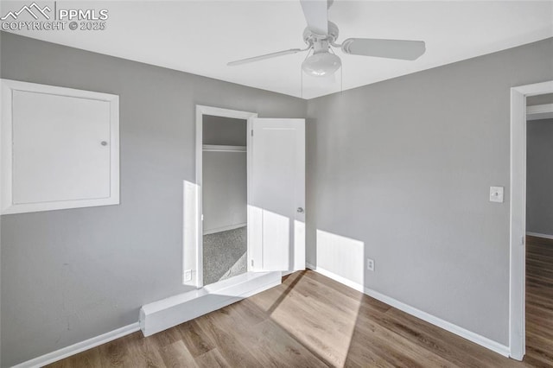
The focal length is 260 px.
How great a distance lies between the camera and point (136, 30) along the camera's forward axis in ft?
5.89

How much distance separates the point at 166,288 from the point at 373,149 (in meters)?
2.60

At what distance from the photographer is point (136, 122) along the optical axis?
2311 millimetres

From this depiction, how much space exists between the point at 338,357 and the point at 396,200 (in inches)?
61.8

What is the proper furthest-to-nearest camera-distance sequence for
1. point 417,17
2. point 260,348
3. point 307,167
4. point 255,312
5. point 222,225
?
point 222,225
point 307,167
point 255,312
point 260,348
point 417,17

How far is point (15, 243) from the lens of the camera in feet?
6.05

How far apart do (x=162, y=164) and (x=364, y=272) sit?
2.51m

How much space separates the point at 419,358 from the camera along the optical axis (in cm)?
202

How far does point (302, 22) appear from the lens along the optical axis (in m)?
1.67

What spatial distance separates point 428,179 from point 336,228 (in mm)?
1263

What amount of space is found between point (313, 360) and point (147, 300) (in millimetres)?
1574

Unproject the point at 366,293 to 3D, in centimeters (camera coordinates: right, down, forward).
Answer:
(105, 127, 301)

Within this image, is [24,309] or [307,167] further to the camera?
[307,167]

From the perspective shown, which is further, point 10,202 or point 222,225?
point 222,225

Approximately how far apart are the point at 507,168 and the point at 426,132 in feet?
2.27

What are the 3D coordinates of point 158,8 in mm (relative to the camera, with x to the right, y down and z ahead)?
(-700, -1043, 1542)

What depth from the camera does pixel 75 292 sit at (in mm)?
2068

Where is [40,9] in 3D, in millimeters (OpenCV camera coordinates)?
(-1463, -1078, 1608)

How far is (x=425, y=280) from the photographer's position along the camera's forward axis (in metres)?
2.52

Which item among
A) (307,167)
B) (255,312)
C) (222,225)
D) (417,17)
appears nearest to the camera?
(417,17)

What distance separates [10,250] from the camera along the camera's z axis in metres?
1.83

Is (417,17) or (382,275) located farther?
(382,275)

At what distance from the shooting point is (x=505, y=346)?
2043mm
